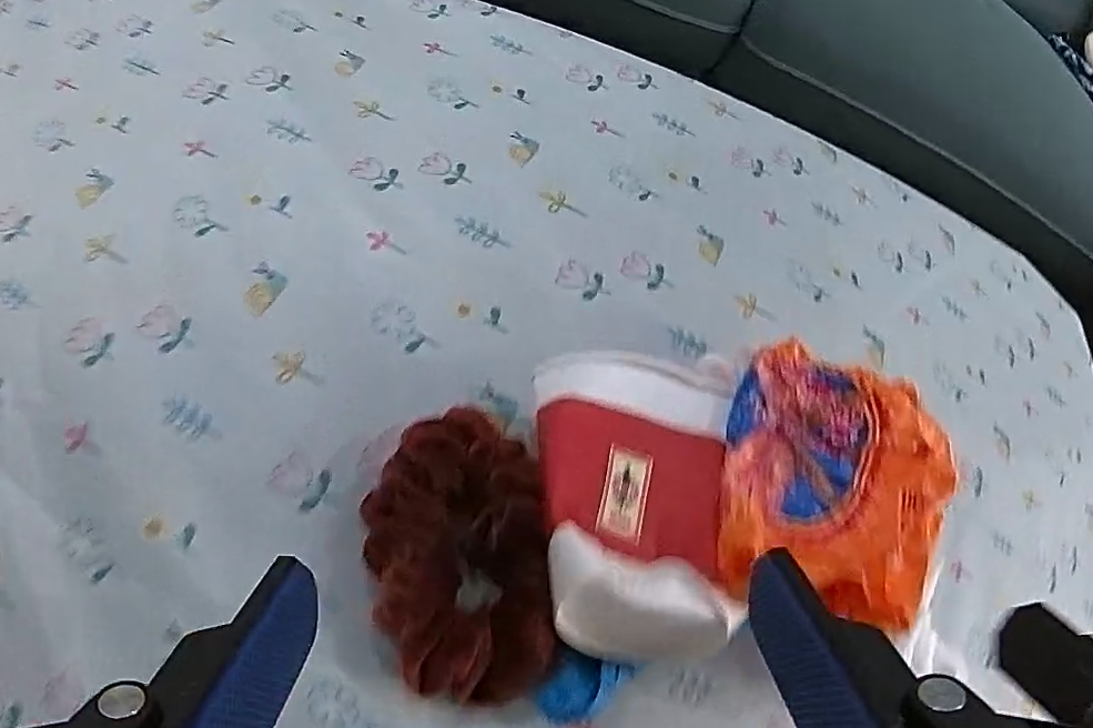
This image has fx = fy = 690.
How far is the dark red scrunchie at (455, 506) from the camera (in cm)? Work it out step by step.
Actual span ≈ 8.8 cm
Edge pixels: (443, 416), (468, 703)
Apparent span = √((468 − 443)² + (703 − 416)²) = 288 px
Depth = focal length × actual span ÷ apparent span = 690 × 8.8 ÷ 288 = 21.1 cm
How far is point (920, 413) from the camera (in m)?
0.215
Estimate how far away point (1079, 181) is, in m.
0.654
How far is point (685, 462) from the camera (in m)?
0.207
